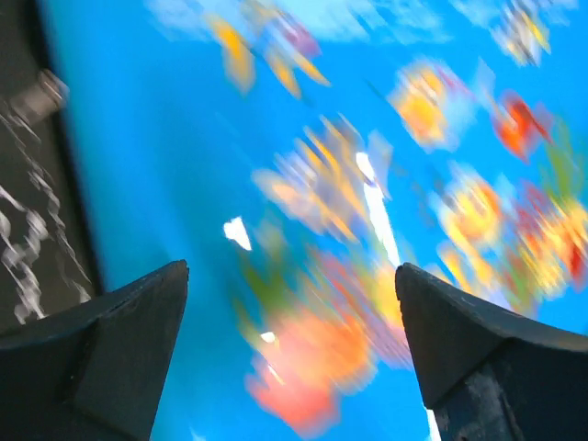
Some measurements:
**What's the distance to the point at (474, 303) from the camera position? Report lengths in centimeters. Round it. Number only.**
10

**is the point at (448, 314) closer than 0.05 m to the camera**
No

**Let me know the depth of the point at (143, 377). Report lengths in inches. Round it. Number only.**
4

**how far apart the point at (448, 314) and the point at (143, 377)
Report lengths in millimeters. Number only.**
90

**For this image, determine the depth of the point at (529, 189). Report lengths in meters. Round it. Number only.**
0.25

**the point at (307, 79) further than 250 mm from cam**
No

